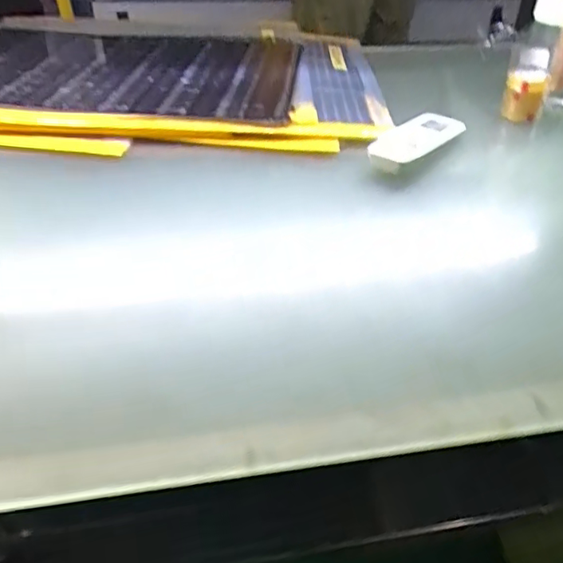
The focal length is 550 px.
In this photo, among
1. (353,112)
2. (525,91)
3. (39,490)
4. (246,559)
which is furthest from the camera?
(353,112)

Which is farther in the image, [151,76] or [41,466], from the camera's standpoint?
[151,76]

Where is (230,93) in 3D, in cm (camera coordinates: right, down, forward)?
(-6.9, -25.7, 74.0)

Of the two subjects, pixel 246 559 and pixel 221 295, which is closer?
pixel 246 559

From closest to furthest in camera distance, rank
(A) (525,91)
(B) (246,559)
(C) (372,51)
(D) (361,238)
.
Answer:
(B) (246,559), (A) (525,91), (D) (361,238), (C) (372,51)

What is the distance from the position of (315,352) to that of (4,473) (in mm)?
823

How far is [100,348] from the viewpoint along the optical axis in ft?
3.64

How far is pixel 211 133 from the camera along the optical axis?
660 mm

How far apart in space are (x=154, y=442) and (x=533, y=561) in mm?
961

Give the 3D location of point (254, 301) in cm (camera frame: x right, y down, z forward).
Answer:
(-5.0, 3.8, 101.8)

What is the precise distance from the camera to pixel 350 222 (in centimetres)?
83.7

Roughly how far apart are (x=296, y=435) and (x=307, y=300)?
2.228 ft

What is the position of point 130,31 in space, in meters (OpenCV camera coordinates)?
(-0.292, -0.483, 1.040)

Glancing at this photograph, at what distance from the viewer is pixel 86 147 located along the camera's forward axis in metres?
0.67

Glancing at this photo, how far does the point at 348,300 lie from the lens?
0.99m

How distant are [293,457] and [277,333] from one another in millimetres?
751

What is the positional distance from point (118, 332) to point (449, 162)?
2.319 ft

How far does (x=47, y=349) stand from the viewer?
3.674 feet

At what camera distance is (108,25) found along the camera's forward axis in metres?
1.01

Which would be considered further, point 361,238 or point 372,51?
point 372,51

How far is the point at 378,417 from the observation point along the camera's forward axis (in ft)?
1.16

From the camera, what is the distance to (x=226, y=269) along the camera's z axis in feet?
3.19

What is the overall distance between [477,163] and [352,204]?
183mm
